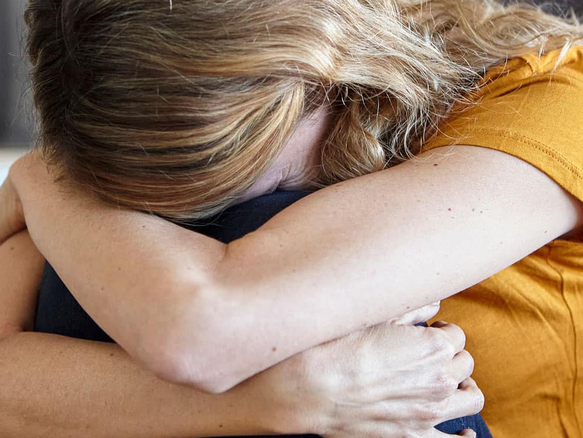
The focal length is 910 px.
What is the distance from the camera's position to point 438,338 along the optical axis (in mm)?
611

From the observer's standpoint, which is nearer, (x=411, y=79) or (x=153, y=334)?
(x=153, y=334)

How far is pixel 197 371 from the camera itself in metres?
0.55

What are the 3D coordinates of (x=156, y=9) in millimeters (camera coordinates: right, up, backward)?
(-85, 131, -564)

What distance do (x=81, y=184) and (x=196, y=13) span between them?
0.54ft

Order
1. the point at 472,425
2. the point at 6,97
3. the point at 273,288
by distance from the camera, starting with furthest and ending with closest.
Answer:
the point at 6,97, the point at 472,425, the point at 273,288

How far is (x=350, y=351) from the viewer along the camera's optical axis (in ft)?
1.89

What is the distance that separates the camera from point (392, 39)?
63 cm

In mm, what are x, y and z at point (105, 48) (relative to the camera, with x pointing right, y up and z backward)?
(-118, 108, -574)

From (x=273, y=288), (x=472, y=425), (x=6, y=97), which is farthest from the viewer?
(x=6, y=97)

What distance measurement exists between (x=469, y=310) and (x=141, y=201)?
25cm

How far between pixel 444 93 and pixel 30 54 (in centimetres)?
31

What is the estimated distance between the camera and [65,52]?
23.9 inches

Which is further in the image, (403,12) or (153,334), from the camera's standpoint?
(403,12)

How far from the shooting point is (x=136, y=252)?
1.91ft

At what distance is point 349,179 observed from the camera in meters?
0.62

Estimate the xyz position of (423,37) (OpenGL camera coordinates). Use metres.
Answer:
(0.10, 0.14, -0.69)

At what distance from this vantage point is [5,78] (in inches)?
96.3

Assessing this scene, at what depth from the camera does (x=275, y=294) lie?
1.77 ft

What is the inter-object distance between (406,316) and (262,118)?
16cm

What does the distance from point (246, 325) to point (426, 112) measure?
0.23 metres

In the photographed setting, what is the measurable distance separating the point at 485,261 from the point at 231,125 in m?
0.19
